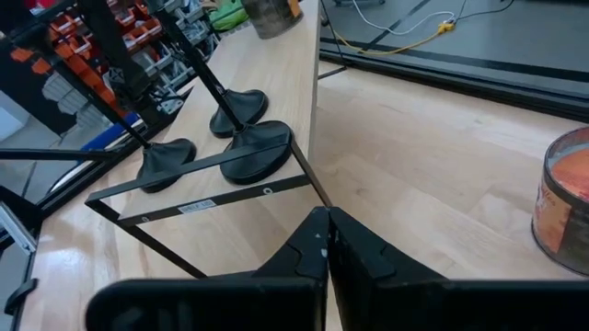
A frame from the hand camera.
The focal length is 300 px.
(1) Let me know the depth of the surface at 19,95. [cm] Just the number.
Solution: 288.8
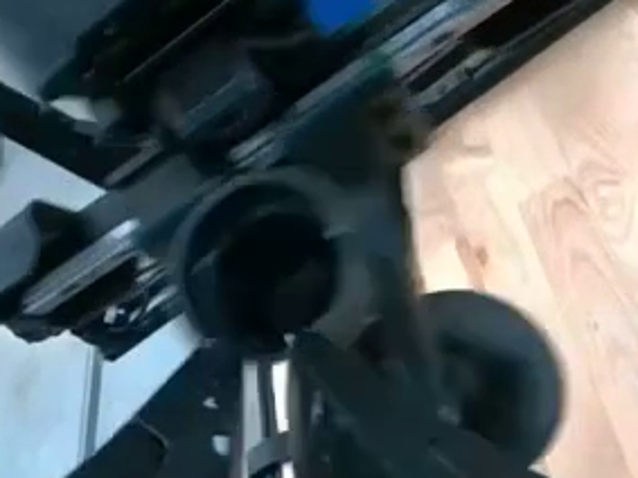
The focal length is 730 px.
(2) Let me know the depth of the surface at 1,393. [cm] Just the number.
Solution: 334.3
